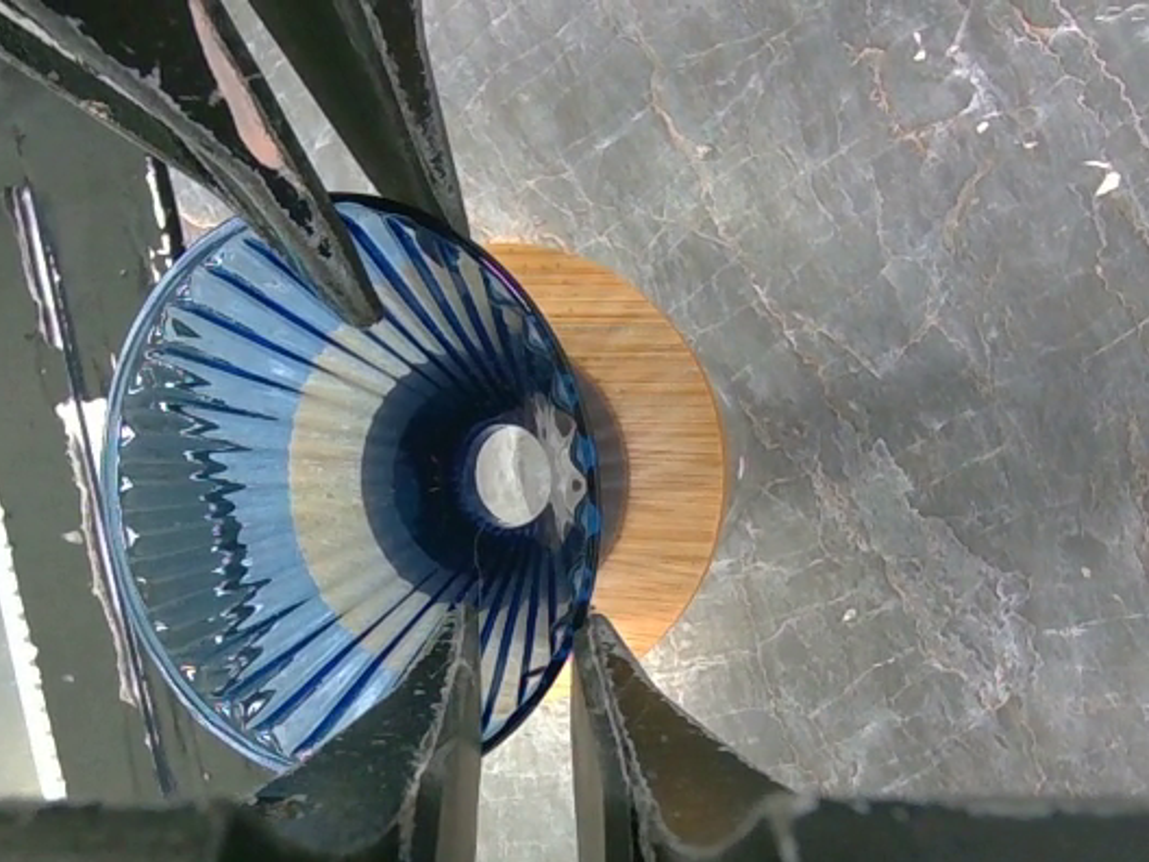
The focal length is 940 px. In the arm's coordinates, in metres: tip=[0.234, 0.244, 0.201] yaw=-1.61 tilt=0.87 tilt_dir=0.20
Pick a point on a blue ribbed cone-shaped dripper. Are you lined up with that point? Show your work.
Blue ribbed cone-shaped dripper: pixel (349, 466)
Spot straight below the gripper: (598, 593)
Offset right in the picture ≈ -0.050 m
Offset up in the picture ≈ 0.027 m
Picture right, in the arm's axes = (cos(yaw), sin(yaw)) = (cos(-1.61), sin(-1.61)) = (-0.039, -0.999)
Picture up, in the arm's axes = (-sin(yaw), cos(yaw)) = (0.999, -0.039)
Move = offset right × picture right + offset up × picture up = -0.050 × (-0.039, -0.999) + 0.027 × (0.999, -0.039) = (0.029, 0.049) m
New position = tip + move = (0.234, 0.244) + (0.029, 0.049) = (0.263, 0.293) m
Distance to move = √(0.029² + 0.049²) = 0.057 m
Lined up (within 0.02 m)? 0.057 ≥ 0.02, so no
